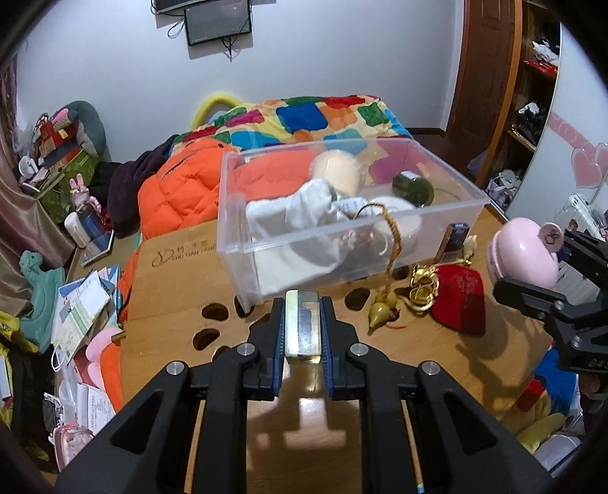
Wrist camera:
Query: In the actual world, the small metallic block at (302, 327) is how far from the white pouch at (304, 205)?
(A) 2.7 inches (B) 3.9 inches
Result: B
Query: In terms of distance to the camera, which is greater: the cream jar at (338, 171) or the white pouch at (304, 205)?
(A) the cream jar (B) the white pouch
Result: A
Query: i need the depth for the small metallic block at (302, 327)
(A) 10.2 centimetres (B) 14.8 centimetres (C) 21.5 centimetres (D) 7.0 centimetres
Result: A
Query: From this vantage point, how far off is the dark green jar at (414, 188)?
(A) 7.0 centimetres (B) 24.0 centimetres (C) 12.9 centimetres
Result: B
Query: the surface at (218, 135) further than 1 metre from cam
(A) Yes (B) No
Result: B
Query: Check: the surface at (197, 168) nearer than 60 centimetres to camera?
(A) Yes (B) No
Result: A
